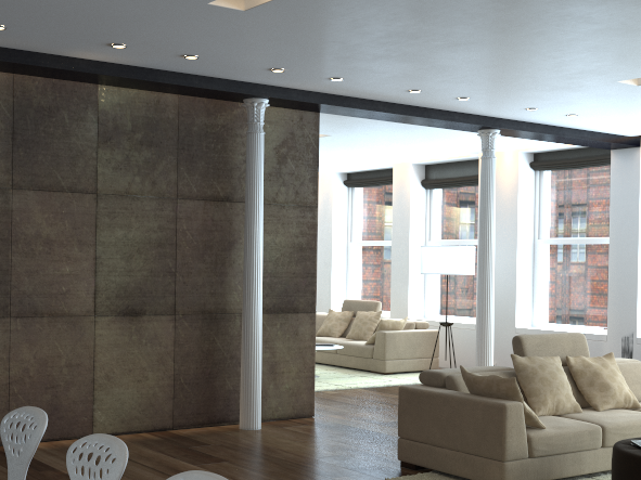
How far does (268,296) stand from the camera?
8.82 meters

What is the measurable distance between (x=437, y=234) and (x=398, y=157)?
4.96 ft

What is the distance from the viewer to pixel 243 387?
27.4 ft

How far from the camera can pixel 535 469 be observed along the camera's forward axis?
6392 mm

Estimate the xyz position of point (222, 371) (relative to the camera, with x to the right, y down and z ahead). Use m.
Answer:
(-0.87, 1.17, 8.51)

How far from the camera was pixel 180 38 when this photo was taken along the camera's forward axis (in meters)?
6.62

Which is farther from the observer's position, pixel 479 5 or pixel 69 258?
pixel 69 258

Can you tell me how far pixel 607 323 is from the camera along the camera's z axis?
11.8 m

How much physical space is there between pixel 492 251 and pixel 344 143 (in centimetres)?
287

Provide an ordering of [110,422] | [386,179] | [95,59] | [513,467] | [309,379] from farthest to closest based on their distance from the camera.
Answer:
[386,179] → [309,379] → [110,422] → [95,59] → [513,467]

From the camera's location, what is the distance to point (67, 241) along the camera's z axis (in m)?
7.61

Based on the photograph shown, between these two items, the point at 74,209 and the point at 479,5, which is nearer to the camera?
the point at 479,5

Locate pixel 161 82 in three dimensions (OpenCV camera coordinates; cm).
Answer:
(-128, -126, 769)

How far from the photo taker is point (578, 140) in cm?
1102

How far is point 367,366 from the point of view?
1300 cm

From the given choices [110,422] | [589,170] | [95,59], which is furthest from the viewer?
[589,170]

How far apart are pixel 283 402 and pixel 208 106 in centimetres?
280

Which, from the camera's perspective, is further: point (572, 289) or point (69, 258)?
point (572, 289)

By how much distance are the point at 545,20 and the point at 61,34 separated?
3.17 metres

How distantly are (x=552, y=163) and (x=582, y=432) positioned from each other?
666cm

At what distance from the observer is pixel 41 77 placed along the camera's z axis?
24.6 feet

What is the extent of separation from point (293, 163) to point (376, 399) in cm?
301

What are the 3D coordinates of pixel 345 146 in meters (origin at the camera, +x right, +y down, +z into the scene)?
(0.32, -1.21, 12.61)
